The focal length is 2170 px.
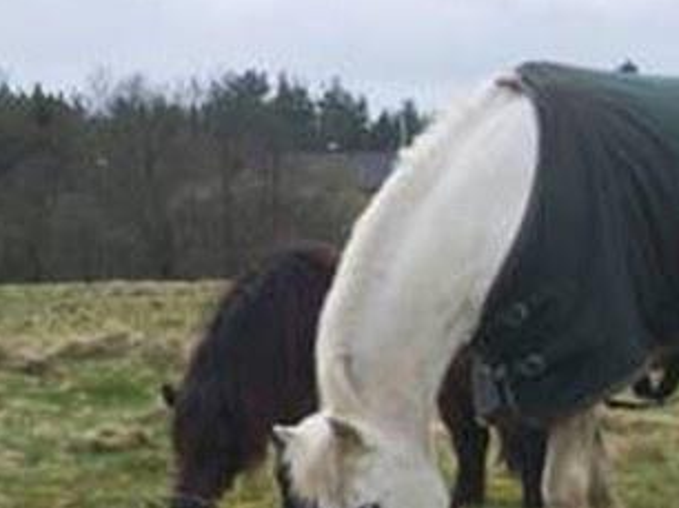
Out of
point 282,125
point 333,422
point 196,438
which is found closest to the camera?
point 333,422

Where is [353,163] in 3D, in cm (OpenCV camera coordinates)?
(10, -61, 1466)

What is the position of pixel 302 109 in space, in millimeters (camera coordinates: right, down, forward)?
(-253, -994, 15070)

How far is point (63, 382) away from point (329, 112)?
577cm

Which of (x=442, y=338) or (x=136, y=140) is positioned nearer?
(x=442, y=338)

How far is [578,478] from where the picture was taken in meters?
8.40

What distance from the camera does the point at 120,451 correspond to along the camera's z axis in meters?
16.1

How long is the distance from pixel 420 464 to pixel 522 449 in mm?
4808

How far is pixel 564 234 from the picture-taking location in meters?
8.04

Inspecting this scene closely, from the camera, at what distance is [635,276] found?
8207 mm

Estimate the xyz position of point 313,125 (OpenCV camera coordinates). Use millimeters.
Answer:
(-176, -887, 15056)

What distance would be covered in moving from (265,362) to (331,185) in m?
4.52

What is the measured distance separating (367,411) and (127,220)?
6.75 metres

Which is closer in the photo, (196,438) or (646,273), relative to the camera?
(646,273)

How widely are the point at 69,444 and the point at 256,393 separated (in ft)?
18.6

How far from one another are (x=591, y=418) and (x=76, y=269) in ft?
22.7

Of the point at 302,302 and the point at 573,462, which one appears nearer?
the point at 573,462

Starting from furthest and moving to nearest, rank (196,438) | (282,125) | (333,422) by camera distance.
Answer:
(282,125), (196,438), (333,422)

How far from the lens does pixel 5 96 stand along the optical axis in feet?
37.1

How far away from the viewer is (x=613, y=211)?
26.8 feet

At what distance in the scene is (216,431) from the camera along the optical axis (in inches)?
433

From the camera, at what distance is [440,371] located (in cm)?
812

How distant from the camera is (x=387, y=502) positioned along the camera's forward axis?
7.83 meters
